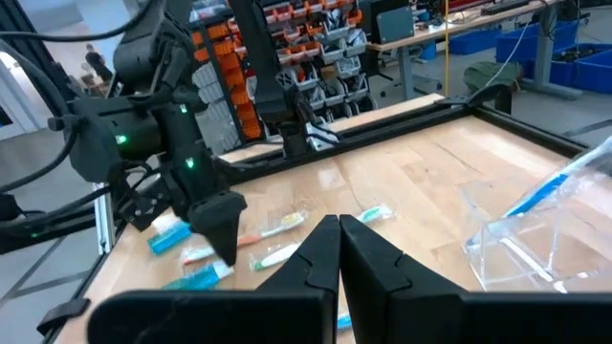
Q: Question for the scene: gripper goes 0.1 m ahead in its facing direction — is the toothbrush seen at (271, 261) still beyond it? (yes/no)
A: yes
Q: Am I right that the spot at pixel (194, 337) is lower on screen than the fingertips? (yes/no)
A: yes
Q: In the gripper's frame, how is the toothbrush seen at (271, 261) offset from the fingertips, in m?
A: left: 0.059; down: 0.192; forward: 0.240
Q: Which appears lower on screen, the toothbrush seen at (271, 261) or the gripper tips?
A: the toothbrush seen at (271, 261)
